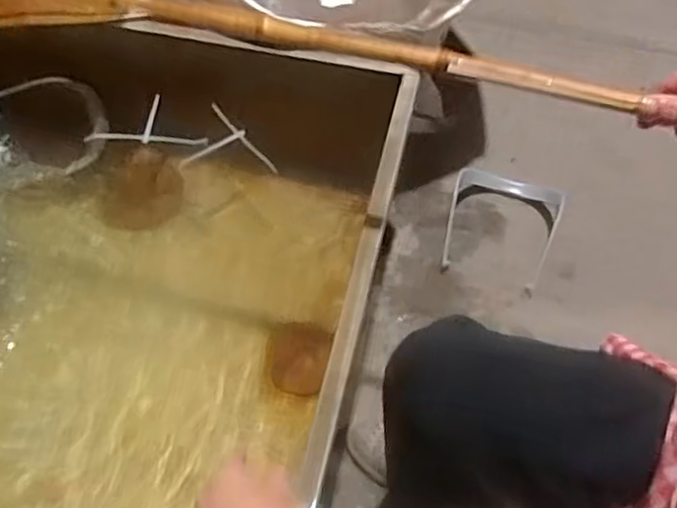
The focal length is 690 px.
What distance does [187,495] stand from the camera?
782 millimetres

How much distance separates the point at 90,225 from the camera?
0.925 m

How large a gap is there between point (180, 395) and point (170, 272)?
0.170 metres

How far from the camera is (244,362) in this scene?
86.8 cm

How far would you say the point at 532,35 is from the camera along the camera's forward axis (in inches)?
51.60

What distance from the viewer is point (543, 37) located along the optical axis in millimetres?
1317

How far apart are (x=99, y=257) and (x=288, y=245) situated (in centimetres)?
25.2

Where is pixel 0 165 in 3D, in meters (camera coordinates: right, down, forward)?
(-0.447, -0.117, 0.906)

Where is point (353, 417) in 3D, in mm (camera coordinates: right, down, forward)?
(18, 214, 897)

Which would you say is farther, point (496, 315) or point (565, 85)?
point (496, 315)

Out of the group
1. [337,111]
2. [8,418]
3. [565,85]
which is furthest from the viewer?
[337,111]

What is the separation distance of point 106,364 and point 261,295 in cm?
21.3

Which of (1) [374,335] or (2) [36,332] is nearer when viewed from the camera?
(2) [36,332]

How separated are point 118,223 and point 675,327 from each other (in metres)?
0.775

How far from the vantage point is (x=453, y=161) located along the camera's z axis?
45.94 inches

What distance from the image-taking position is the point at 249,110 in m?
1.005

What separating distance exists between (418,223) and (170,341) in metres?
0.417

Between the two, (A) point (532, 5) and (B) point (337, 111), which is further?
(A) point (532, 5)

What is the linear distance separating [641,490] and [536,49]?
1036 millimetres

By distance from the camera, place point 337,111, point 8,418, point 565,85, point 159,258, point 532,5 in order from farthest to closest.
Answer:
point 532,5, point 337,111, point 159,258, point 8,418, point 565,85

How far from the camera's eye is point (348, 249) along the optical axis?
94.3 centimetres

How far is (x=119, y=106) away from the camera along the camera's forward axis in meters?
0.974

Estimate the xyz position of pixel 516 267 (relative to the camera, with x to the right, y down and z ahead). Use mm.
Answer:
(265, 21, 1038)
